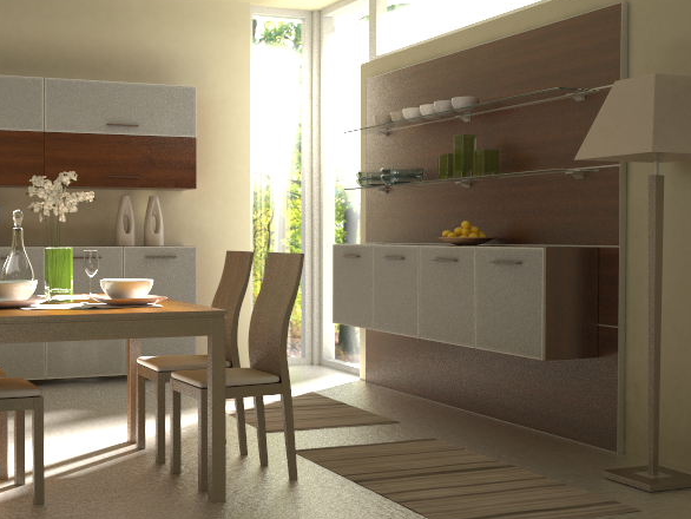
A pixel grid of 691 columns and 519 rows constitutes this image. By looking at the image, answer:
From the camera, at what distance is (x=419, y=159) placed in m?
7.10

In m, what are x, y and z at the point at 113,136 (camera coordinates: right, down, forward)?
(-1.72, -0.92, 7.69)

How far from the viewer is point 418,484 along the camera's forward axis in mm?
4619

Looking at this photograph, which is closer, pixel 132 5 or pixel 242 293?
pixel 242 293

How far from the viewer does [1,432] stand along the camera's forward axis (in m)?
4.60

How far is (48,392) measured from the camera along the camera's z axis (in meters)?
7.21

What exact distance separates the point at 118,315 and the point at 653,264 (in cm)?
234

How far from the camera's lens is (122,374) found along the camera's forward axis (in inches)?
305

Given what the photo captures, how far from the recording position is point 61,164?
7526 millimetres

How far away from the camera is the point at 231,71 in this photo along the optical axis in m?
8.45

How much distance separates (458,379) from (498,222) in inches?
42.4

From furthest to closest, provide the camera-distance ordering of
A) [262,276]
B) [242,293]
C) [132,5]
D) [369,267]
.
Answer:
[262,276], [132,5], [369,267], [242,293]

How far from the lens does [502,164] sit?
6.23 meters

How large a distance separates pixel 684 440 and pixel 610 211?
118 cm

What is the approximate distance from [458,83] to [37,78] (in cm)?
304

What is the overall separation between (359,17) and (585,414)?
397 cm

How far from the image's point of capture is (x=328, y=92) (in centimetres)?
875

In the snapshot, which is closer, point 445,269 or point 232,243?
point 445,269

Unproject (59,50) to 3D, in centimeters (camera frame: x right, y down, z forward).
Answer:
(-217, -159, 784)

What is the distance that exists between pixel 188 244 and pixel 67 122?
141cm

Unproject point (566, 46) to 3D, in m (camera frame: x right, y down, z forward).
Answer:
(1.18, -1.14, 5.69)

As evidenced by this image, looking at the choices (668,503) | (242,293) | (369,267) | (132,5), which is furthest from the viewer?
(132,5)

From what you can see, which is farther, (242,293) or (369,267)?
(369,267)
